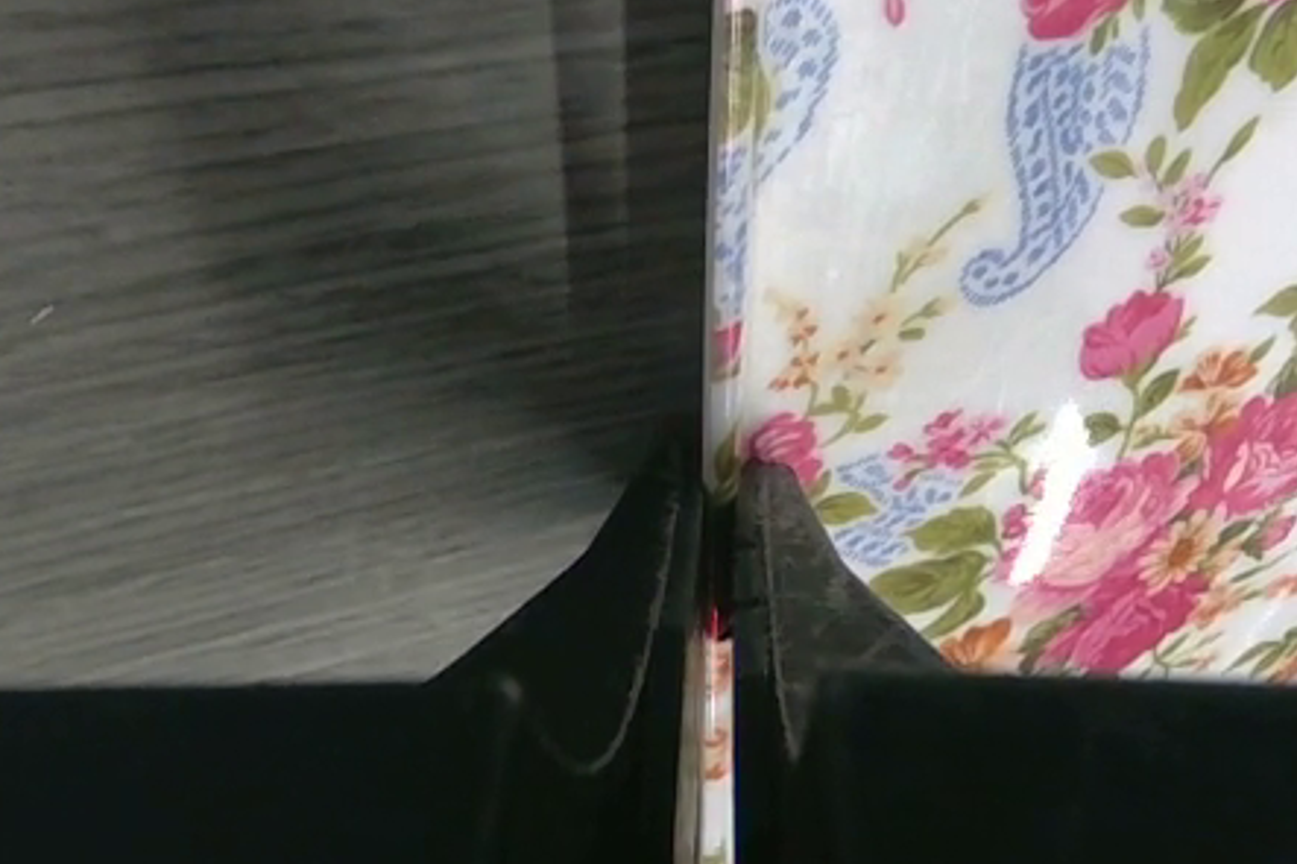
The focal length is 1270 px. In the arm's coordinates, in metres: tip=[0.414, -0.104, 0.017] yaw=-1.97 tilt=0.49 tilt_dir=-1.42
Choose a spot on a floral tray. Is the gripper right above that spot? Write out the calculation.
Floral tray: pixel (1245, 54)
Going straight down, the gripper lands at: (704, 470)
Offset right in the image ~ 0.066 m
Offset up in the image ~ 0.043 m
Image right, in the arm's axes = (cos(yaw), sin(yaw)) = (cos(-1.97), sin(-1.97)) = (-0.389, -0.921)
Image up, in the arm's axes = (-sin(yaw), cos(yaw)) = (0.921, -0.389)
Move = offset right * image right + offset up * image up = 0.066 * (-0.389, -0.921) + 0.043 * (0.921, -0.389) = (0.014, -0.078) m
Target = tip + move = (0.414, -0.104) + (0.014, -0.078) = (0.428, -0.182) m
Length of the move = sqrt(0.014**2 + (-0.078)**2) = 0.079 m
Lined up (within 0.02 m)? 0.079 >= 0.02, so no
